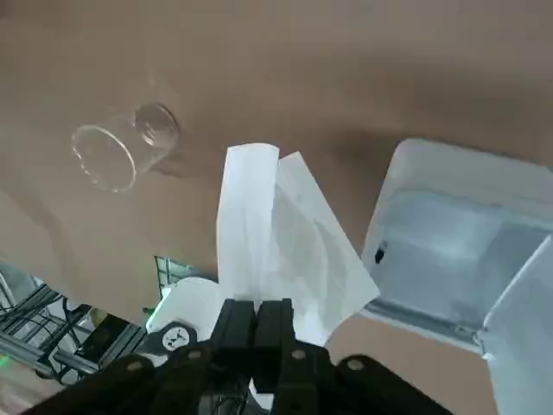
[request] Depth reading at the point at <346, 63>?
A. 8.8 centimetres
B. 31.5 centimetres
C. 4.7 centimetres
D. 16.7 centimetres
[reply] B. 31.5 centimetres
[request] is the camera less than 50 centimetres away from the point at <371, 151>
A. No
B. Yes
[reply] B. Yes
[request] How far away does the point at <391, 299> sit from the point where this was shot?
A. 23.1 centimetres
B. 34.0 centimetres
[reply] B. 34.0 centimetres
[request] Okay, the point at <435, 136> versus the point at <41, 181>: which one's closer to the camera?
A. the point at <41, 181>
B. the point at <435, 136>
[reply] B. the point at <435, 136>
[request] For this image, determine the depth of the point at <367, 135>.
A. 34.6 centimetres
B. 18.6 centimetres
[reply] A. 34.6 centimetres
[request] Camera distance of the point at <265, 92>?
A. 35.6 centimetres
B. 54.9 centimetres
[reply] A. 35.6 centimetres
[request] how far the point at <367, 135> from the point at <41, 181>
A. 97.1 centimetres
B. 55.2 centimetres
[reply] B. 55.2 centimetres
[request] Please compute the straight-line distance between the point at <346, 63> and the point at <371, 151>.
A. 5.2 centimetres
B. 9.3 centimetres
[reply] B. 9.3 centimetres
